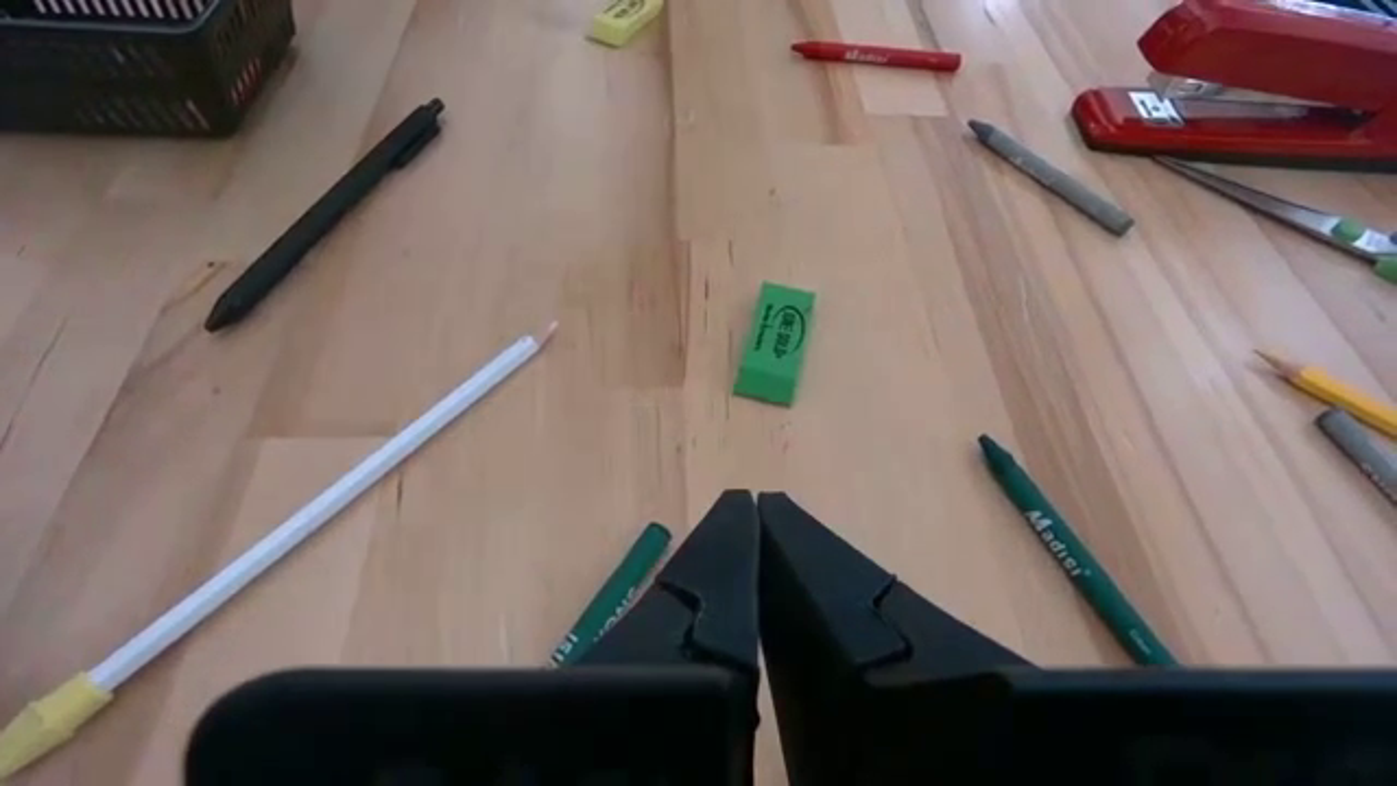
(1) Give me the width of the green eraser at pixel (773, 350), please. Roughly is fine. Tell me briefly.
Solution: About 0.02 m across.
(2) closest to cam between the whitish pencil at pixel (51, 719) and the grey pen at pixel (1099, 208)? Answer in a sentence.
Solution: Pretty sure it's the whitish pencil.
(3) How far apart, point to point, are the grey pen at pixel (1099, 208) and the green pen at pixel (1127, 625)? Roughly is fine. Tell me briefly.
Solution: approx 0.19 m
